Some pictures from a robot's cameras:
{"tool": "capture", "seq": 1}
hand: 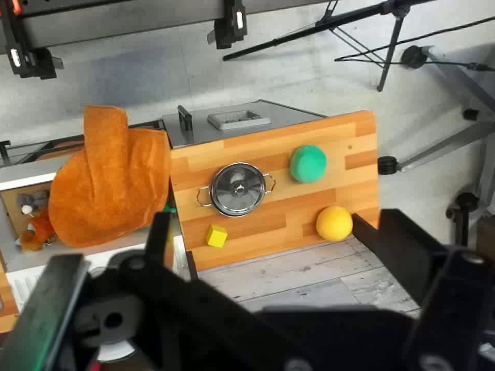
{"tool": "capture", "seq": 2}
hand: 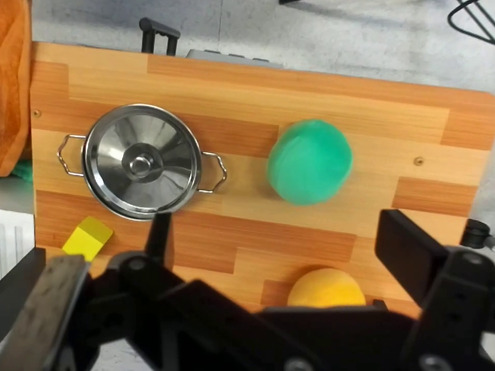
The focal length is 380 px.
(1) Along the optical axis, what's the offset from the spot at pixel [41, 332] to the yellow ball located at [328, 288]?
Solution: approximately 0.260 m
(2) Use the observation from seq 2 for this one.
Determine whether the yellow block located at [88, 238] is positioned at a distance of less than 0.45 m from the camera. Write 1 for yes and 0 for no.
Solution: 1
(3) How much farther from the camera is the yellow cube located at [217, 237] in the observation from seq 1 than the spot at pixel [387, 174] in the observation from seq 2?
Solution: 0.367 m
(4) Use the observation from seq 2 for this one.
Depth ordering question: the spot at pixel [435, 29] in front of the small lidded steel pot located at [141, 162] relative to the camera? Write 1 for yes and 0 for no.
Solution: 0
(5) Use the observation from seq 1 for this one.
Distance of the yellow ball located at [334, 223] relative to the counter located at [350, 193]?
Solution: approximately 0.071 m
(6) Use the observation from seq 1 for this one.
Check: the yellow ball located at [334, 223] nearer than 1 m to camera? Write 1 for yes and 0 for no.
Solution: 1
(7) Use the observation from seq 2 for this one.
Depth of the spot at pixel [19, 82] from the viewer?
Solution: approximately 0.330 m
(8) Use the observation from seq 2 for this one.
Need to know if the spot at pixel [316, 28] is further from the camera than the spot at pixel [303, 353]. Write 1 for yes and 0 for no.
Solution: 1
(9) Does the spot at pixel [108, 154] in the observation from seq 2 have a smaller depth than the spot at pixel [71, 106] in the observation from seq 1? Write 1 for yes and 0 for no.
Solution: 1
